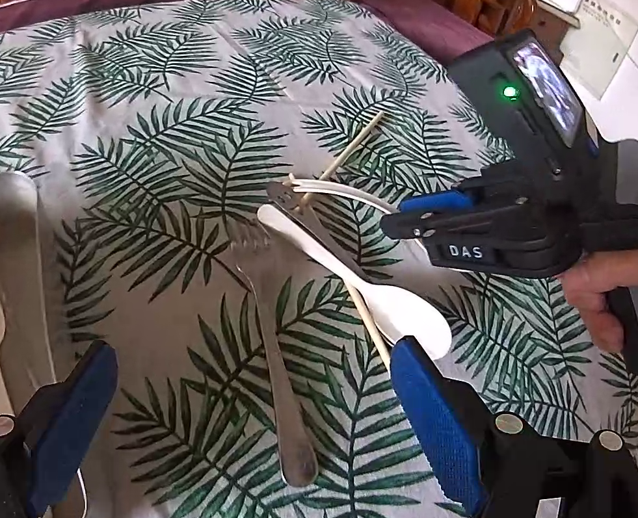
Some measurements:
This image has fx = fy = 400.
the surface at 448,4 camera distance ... 48.1 inches
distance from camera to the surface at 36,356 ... 7.0 inches
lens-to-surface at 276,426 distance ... 7.9 inches
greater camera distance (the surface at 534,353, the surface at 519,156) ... the surface at 534,353
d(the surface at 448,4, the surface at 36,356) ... 62.6 inches
